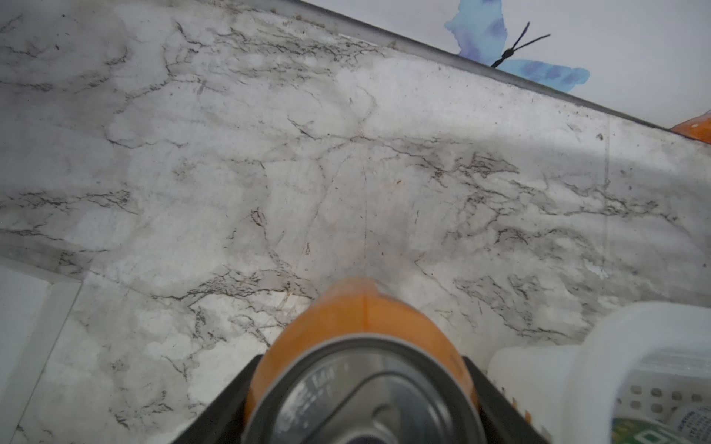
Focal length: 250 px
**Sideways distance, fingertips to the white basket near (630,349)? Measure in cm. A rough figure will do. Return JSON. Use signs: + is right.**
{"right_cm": 8}

